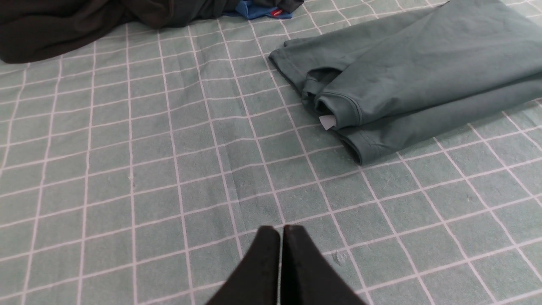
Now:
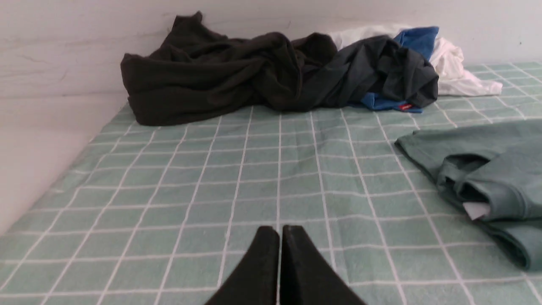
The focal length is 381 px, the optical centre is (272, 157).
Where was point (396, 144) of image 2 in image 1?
[270, 58]
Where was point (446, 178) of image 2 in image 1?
[308, 93]
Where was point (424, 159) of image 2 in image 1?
[292, 72]
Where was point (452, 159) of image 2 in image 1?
[312, 73]
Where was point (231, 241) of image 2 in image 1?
[136, 182]
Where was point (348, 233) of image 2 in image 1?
[234, 156]
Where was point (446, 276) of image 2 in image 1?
[308, 179]
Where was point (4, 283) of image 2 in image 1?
out of view
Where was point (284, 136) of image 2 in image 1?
[166, 60]
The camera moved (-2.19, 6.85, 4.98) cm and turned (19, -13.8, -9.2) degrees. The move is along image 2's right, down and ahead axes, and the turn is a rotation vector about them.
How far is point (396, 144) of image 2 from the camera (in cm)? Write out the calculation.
In image 1: (270, 58)
Lens distortion: small
Corrected for the turn = (270, 58) rotated by (-19, 13.8, 9.2) degrees = (368, 194)
Parallax in y = 194 - 144 = 50 px
Pixels from centre = 194 - 157 = 37 px
Depth = (focal length * move down - pixels from centre * move ahead) / parallax = (381 * 6.85 - 37 * 4.98) / 50 = (2609.85 - 184.26) / 50 = 2425.59 / 50 = 48.5 cm
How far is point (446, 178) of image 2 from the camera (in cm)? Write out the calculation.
In image 1: (308, 93)
Lens distortion: small
Corrected for the turn = (308, 93) rotated by (-19, 13.8, 9.2) degrees = (405, 235)
Parallax in y = 235 - 178 = 57 px
Pixels from centre = 235 - 157 = 78 px
Depth = (focal length * move down - pixels from centre * move ahead) / parallax = (381 * 6.85 - 78 * 4.98) / 57 = (2609.85 - 388.44) / 57 = 2221.41 / 57 = 39.0 cm
